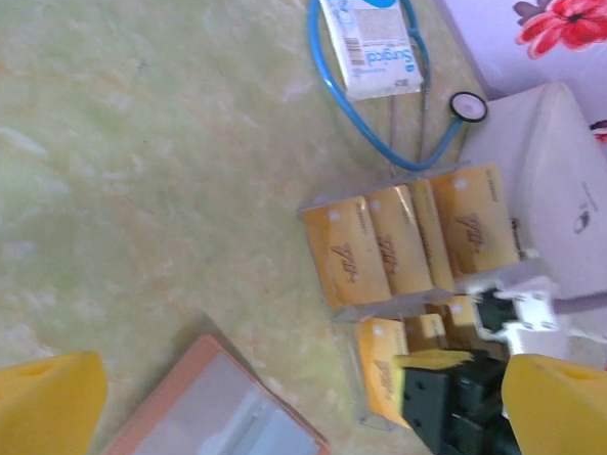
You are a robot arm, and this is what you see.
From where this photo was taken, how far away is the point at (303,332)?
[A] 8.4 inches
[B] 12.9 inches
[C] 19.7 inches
[B] 12.9 inches
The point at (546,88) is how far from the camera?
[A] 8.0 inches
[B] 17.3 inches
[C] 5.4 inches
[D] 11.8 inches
[B] 17.3 inches
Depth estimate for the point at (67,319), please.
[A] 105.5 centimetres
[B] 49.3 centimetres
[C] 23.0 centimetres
[C] 23.0 centimetres
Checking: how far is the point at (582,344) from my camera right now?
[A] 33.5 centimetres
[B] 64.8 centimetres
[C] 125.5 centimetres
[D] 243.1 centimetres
[B] 64.8 centimetres
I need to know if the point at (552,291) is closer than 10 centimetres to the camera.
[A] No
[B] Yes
[A] No
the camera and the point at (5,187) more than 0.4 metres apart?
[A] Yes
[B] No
[B] No
